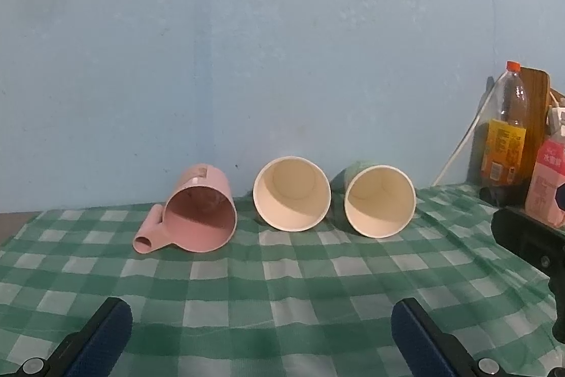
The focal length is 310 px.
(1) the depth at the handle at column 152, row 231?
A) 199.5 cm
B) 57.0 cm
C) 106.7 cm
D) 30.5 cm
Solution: D
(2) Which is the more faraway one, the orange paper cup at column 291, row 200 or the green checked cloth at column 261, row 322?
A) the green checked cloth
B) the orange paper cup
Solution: B
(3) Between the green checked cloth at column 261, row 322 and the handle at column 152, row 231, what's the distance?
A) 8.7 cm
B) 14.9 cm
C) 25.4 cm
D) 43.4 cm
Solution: B
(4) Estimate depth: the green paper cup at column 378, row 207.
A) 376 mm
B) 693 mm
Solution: A
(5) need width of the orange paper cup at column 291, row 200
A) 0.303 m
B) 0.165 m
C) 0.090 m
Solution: C
